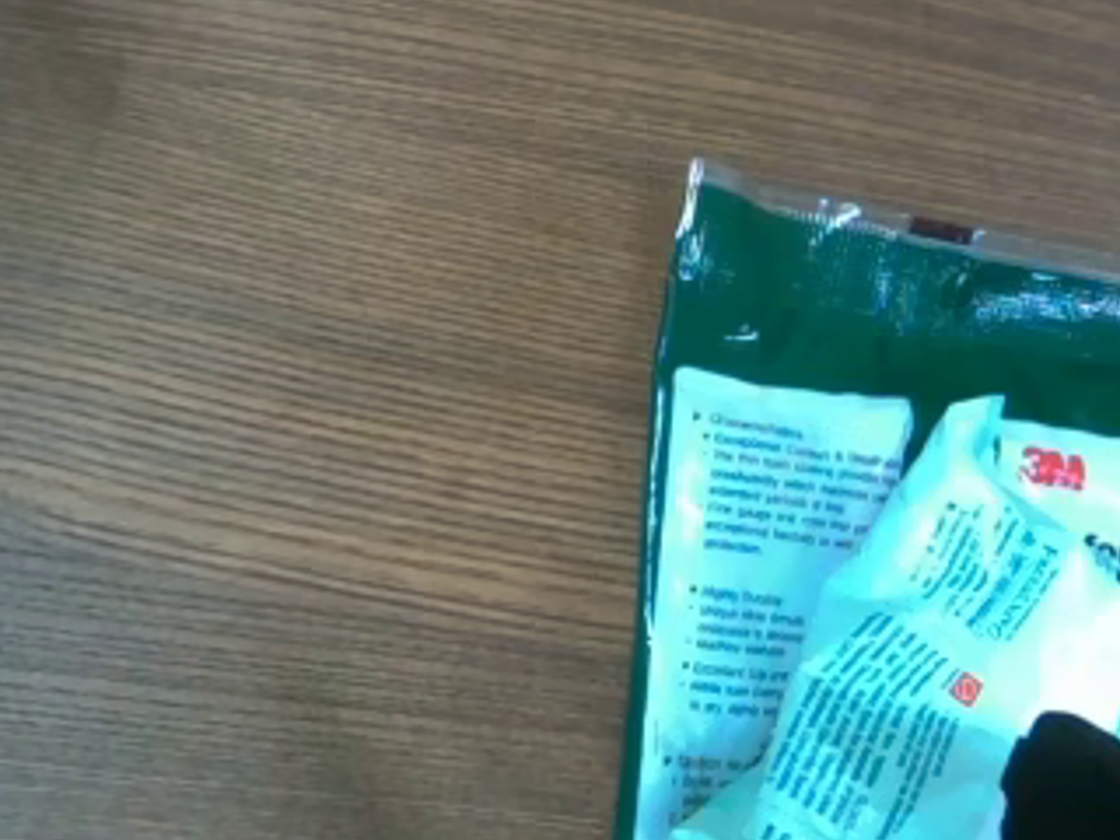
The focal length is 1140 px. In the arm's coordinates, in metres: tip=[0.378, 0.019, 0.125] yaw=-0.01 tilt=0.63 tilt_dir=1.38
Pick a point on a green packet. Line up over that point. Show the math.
Green packet: at (855, 313)
Spot straight below the gripper: (332, 659)
Error right in the image: about 0.112 m
Error up in the image: about 0.074 m
Image right, in the arm's axes = (cos(yaw), sin(yaw)) = (cos(-0.01), sin(-0.01)) = (1.000, -0.010)
Image up, in the arm's axes = (-sin(yaw), cos(yaw)) = (0.010, 1.000)
Move = error right * image right + error up * image up = 0.112 * (1.000, -0.010) + 0.074 * (0.010, 1.000) = (0.113, 0.073) m
Target = tip + move = (0.378, 0.019) + (0.113, 0.073) = (0.491, 0.092) m
Distance to move = sqrt(0.113^2 + 0.073^2) = 0.135 m
Lined up to begin with (within 0.02 m)? 0.135 >= 0.02, so no
